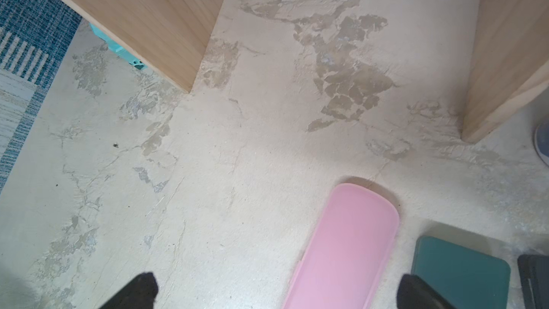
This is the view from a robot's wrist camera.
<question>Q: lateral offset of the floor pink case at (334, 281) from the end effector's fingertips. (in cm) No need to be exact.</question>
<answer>6 right</answer>
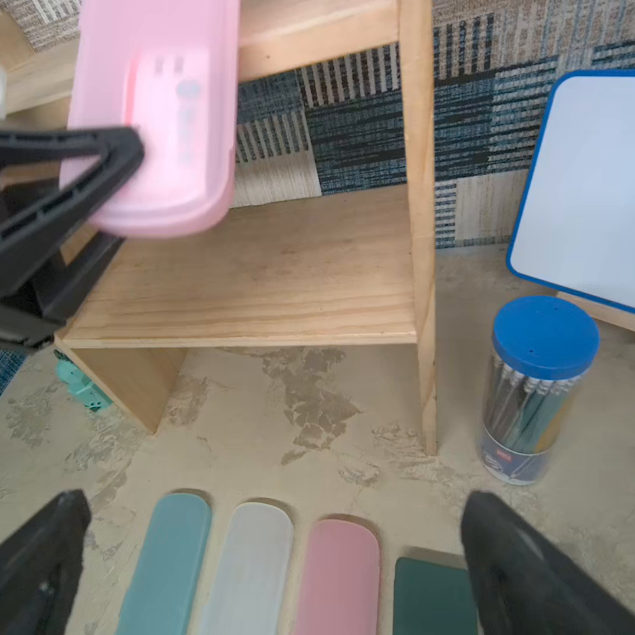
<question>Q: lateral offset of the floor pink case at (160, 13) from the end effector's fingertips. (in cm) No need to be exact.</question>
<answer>6 left</answer>
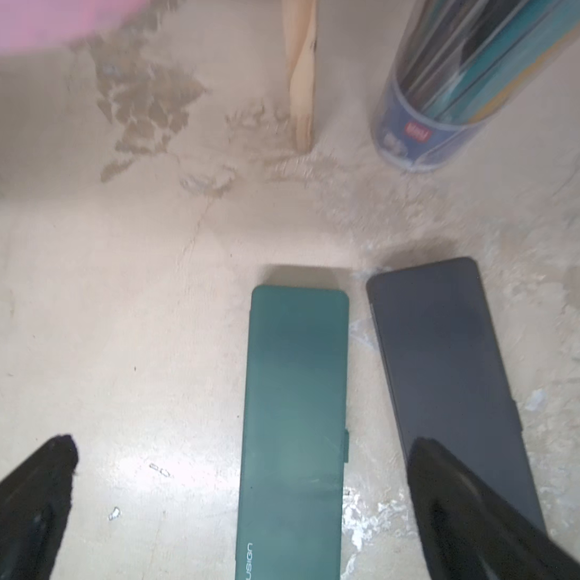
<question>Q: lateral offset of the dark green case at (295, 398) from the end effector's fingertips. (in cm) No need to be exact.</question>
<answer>4 right</answer>
